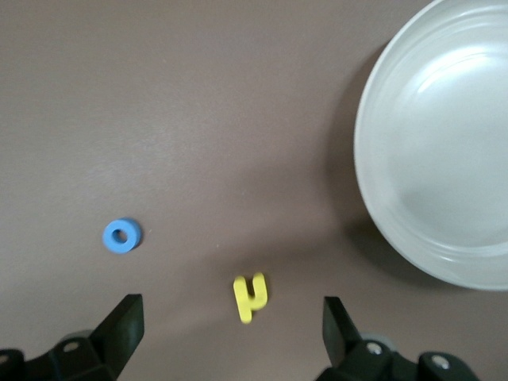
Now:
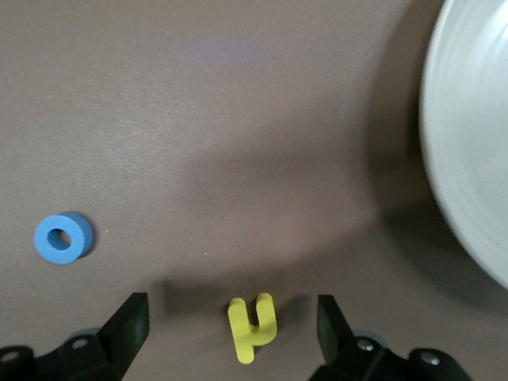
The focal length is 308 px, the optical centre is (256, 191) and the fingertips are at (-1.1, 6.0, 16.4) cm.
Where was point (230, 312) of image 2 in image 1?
[235, 286]
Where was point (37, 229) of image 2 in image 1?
[105, 230]
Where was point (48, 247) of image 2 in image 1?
[111, 242]
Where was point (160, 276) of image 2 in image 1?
[186, 262]
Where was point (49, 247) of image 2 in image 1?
[112, 242]
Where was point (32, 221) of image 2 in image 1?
[101, 224]
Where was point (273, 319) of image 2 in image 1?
[264, 290]
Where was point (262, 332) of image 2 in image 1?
[257, 300]
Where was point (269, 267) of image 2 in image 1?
[261, 254]
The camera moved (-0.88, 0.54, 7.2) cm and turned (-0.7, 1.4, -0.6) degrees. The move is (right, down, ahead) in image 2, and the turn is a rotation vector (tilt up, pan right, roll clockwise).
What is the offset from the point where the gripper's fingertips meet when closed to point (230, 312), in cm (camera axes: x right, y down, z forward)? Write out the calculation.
In image 1: (235, 286)
Lens distortion: small
With the camera's turn undone = (235, 286) rotated by (0.7, -1.4, 0.6) degrees = (227, 282)
Disparity in y = 282 − 312 = -30 px
Pixels from centre = 282 − 191 = 91 px
Depth = (focal length × move down − pixels from centre × move ahead) / disparity = (308 × 0.54 − 91 × 7.2) / (-30) = (166.32 − 655.2) / (-30) = -488.88 / (-30) = 16.3 cm
Right of the camera = (x − centre x) × depth / focal length = (230 − 256) × 16.3 / 308 = -1.4 cm
Down from the camera = (y − centre y) × depth / focal length = (312 − 191) × 16.3 / 308 = 6.4 cm
From the fingertips = (right, down, depth) − fingertips = (-1.4, 6.4, 16.3) − (-1.1, 6.0, 16.4) = (-0.3, 0.4, -0.1) cm
Would closing now pinch that exact spot? yes
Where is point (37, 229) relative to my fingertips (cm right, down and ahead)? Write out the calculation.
In image 1: (105, 230)
Lens distortion: small
With the camera's turn undone = (105, 230) rotated by (0.7, -1.4, 0.6) degrees = (95, 225)
Disparity in x = 95 − 37 = 58 px
Pixels from centre = 95 − 256 = -161 px
Depth = (focal length × move right − pixels from centre × move ahead) / disparity = (308 × (-0.88) − (-161) × 7.2) / 58 = (-271.04 − (-1159.2)) / 58 = 888.16 / 58 = 15.3 cm
Right of the camera = (x − centre x) × depth / focal length = (37 − 256) × 15.3 / 308 = -10.9 cm
Down from the camera = (y − centre y) × depth / focal length = (229 − 191) × 15.3 / 308 = 1.9 cm
From the fingertips = (right, down, depth) − fingertips = (-10.9, 1.9, 15.3) − (-1.1, 6.0, 16.4) = (-9.8, -4.1, -1.1) cm
Would closing now pinch that exact spot? no
